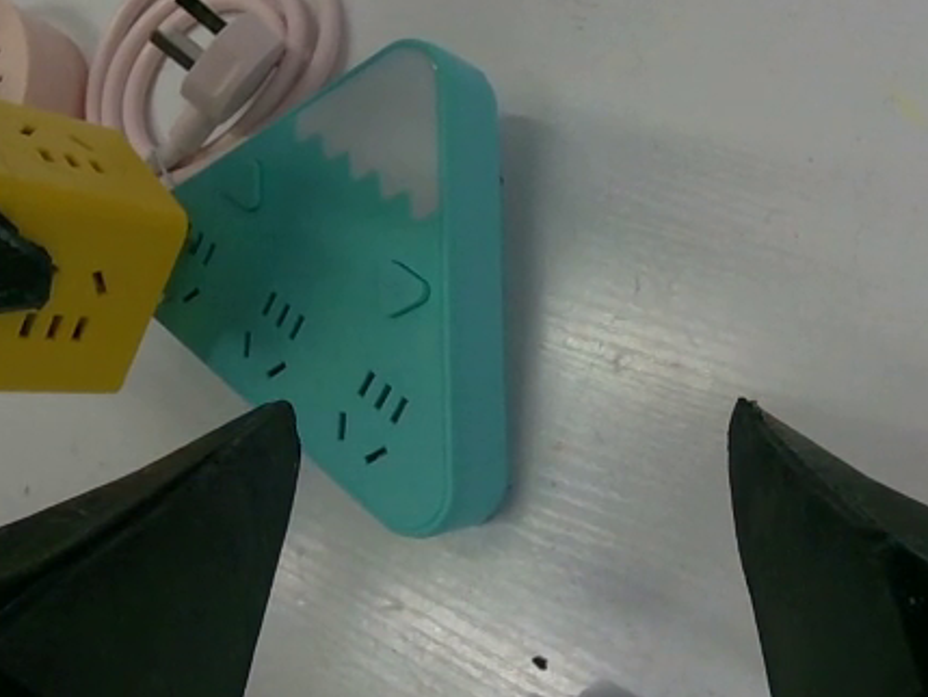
(1) If the gripper swept sideways toward the teal mountain-shaped power strip at (336, 286), which of its sides, right or left, would the gripper reach first, as seen from the camera?
(1) left
(2) right
Solution: 2
(2) If I drag the yellow cube socket at (72, 185) straight away from the teal mountain-shaped power strip at (336, 286), which way does it move in the image, left or right?
(1) right
(2) left
Solution: 2
(3) With the gripper at the image centre, which of its sides is more likely to bump the yellow cube socket at (72, 185), right or left?
(1) left
(2) right
Solution: 1
